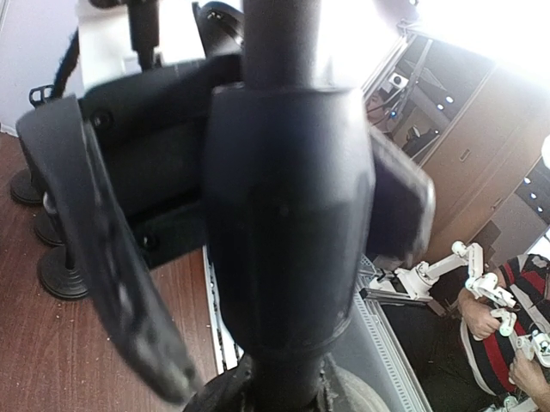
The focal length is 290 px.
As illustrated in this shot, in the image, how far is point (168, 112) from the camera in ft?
0.261

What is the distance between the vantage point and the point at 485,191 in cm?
219.6

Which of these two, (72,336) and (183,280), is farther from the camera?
(183,280)

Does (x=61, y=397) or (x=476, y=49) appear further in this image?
(x=476, y=49)

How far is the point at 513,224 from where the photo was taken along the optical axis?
248.4cm

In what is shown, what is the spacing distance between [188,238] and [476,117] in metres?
2.949

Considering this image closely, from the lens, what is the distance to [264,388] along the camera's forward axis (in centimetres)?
6.5

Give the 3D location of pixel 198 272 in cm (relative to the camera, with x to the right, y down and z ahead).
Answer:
(-17.9, 12.3, 59.5)

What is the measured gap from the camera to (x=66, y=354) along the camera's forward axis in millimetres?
308

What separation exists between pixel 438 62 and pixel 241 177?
393.1 centimetres

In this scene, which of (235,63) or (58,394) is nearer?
(235,63)

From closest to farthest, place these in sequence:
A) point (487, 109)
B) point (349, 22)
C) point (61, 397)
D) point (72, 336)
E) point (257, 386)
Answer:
point (257, 386) → point (61, 397) → point (72, 336) → point (349, 22) → point (487, 109)

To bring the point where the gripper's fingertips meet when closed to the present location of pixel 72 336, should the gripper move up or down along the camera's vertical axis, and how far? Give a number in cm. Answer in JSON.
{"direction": "down", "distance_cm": 13.3}

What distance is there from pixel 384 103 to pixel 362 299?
23.85 inches

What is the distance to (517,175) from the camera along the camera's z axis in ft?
6.363

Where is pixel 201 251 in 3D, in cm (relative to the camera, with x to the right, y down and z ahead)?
(-18.7, 8.5, 64.4)

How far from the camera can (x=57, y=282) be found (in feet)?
1.196

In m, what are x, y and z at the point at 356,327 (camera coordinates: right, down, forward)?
(0.199, 0.305, 0.728)

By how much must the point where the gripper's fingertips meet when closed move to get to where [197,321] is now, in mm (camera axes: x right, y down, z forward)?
(-160, 145, 405)

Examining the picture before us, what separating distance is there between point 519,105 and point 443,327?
7.003ft

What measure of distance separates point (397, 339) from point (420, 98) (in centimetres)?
329.1

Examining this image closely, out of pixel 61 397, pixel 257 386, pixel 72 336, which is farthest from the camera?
pixel 72 336

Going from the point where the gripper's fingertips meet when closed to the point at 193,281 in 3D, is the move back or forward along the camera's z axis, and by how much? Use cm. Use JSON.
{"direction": "forward", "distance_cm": 47.5}

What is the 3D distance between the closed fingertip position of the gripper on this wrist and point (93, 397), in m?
0.385

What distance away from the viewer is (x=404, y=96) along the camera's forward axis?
2.532 ft

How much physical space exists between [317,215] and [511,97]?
2.867 m

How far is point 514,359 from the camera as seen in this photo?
2.023 feet
